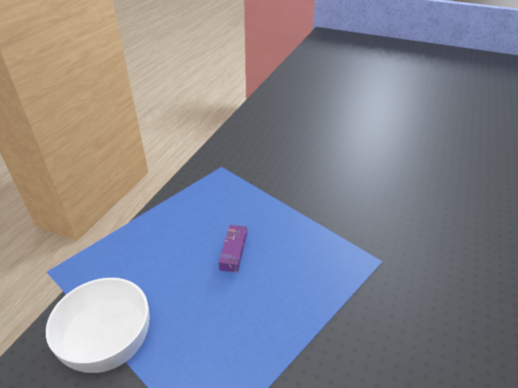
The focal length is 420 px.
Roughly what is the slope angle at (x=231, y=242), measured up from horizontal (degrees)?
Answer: 0
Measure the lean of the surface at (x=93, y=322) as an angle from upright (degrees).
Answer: 90
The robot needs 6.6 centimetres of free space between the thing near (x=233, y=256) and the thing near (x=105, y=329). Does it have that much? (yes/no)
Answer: Yes
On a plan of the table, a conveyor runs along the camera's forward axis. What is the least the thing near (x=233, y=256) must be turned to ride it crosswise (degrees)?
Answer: 82
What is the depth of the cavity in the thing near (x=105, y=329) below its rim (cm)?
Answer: 3.7
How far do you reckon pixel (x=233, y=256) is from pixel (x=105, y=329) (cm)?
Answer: 20.4
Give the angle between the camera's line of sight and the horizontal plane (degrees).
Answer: 40
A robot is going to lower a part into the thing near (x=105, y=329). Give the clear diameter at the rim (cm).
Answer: 11.9
